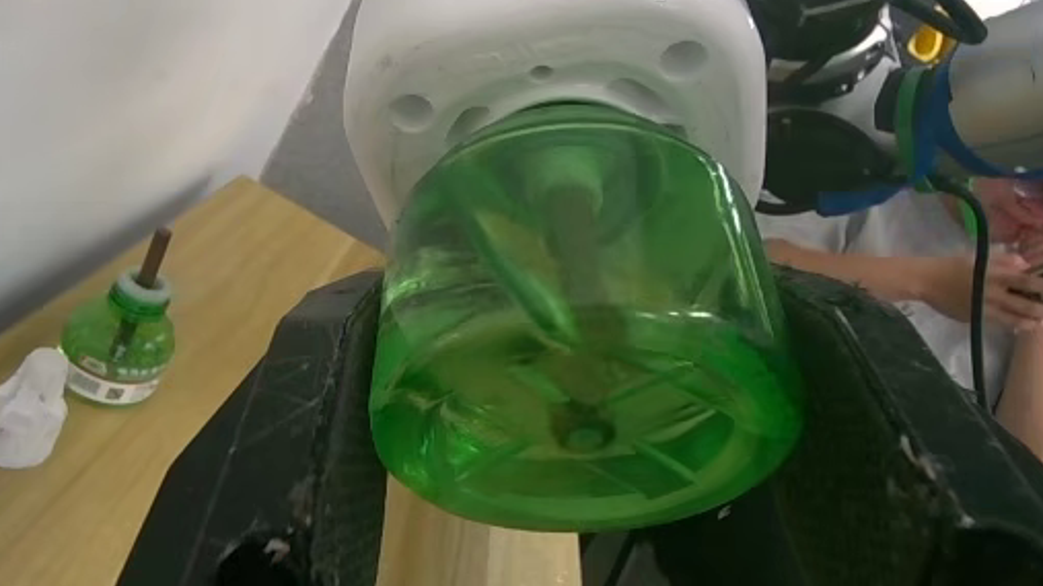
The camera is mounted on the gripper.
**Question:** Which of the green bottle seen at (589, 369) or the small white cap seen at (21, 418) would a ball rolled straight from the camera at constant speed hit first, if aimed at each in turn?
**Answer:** The green bottle.

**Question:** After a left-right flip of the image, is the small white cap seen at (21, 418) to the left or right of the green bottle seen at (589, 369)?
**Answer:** Right.

